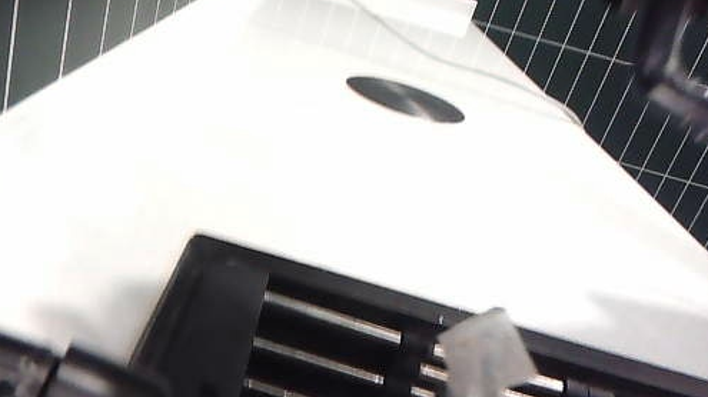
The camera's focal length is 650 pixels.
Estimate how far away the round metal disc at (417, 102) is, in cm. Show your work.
Physical span ≈ 16.4 cm
Edge pixels: (347, 79), (462, 118)
Span in pixels = sqrt((462 - 347)^2 + (118 - 79)^2) = 121 px
Depth = focal length * physical span / span in pixels = 650 * 16.4 / 121 = 88.1 cm
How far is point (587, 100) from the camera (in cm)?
190.6
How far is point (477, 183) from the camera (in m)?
0.652
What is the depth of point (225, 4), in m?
0.966
